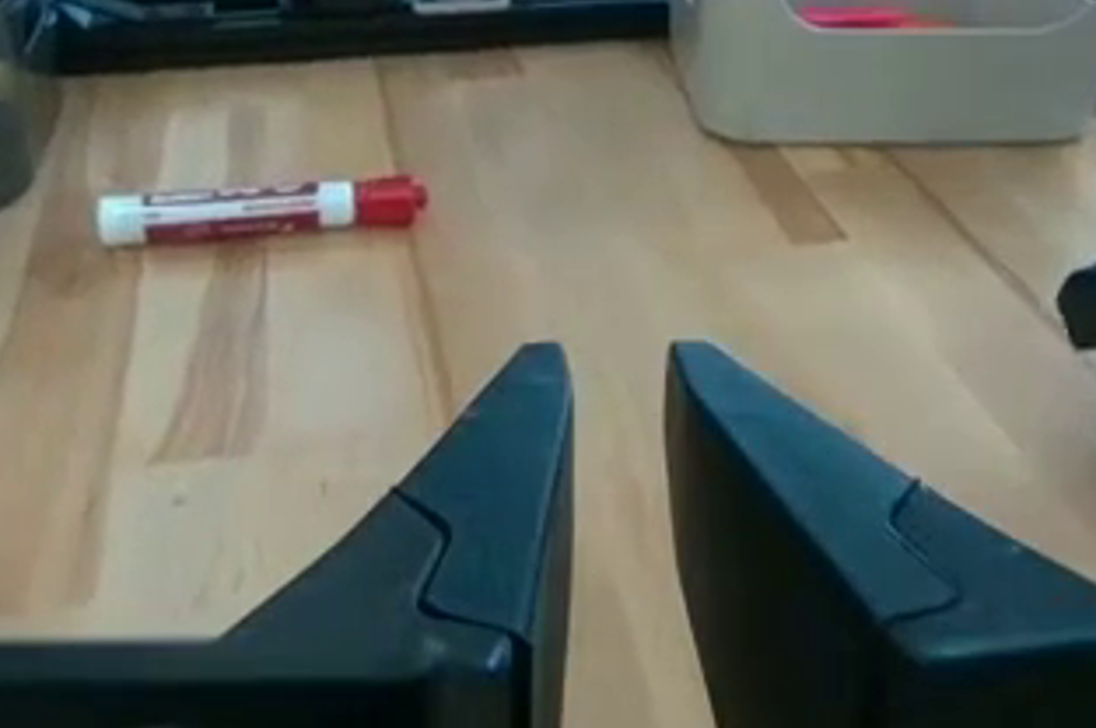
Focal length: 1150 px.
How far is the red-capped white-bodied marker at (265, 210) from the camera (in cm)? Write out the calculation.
Actual span ≈ 12.0 cm
Edge pixels: (95, 223), (424, 198)
Span in the image = √((424 - 95)² + (223 - 198)²) = 330 px
Distance = focal length × actual span / span in the image = 1150 × 12.0 / 330 = 41.8 cm
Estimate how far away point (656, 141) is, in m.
0.509
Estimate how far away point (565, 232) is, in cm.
44.0
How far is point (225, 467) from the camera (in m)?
0.330
